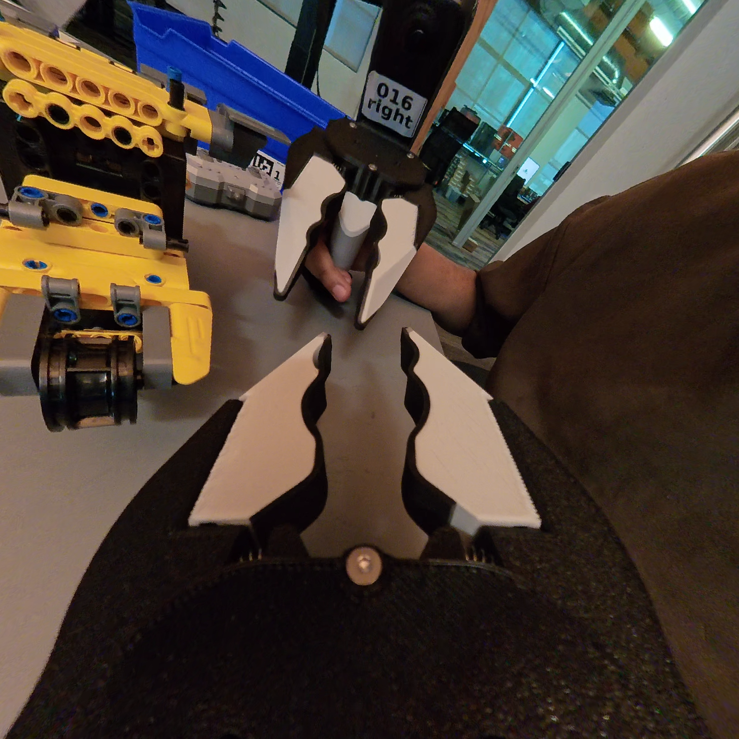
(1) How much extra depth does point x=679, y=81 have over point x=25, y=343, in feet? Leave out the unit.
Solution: 7
